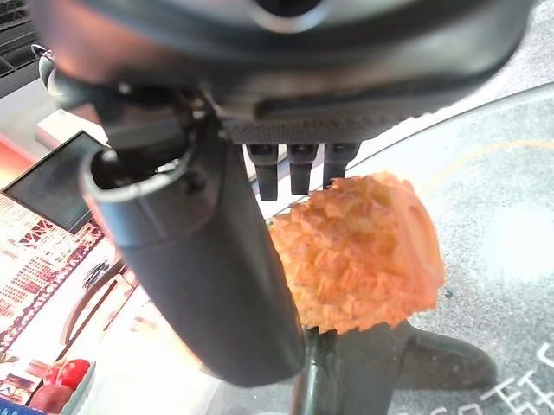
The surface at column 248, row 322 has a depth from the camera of 6.3 cm.
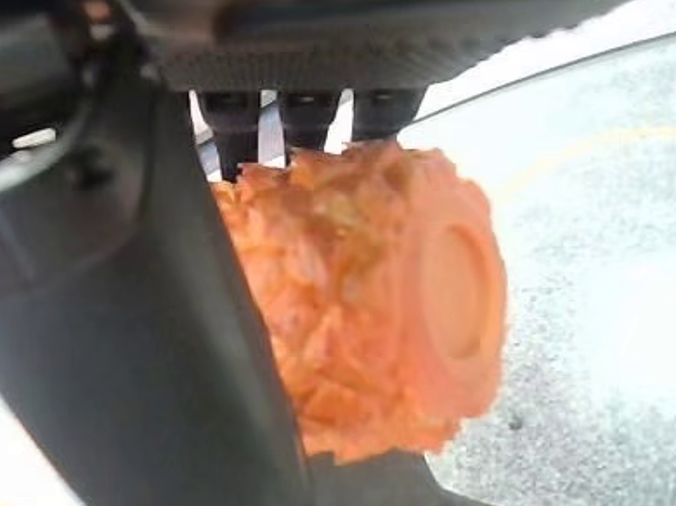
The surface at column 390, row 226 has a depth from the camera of 9.7 cm.
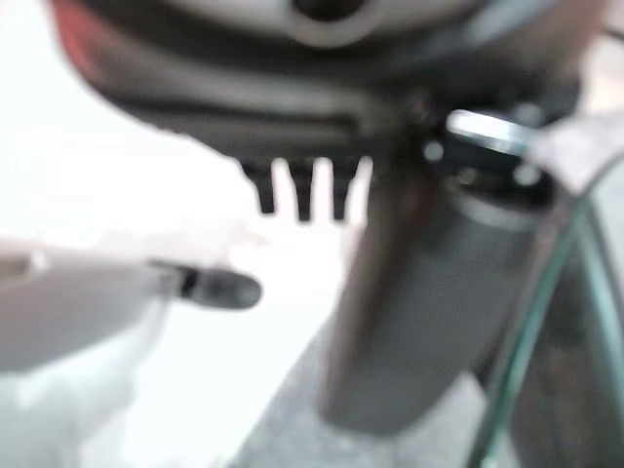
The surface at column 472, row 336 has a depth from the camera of 6.4 cm.
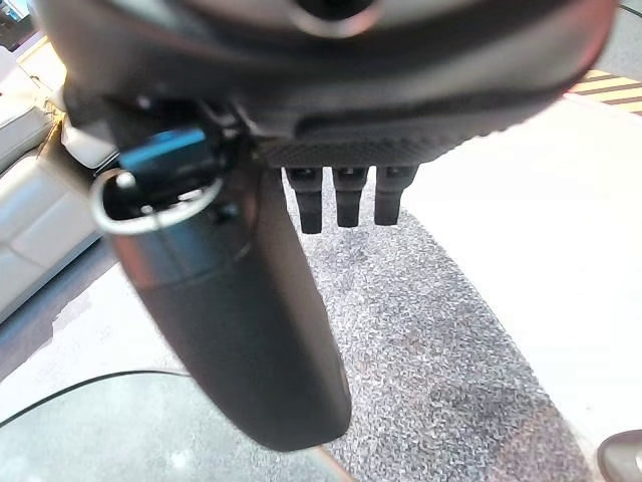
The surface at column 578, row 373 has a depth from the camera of 29.4 cm.
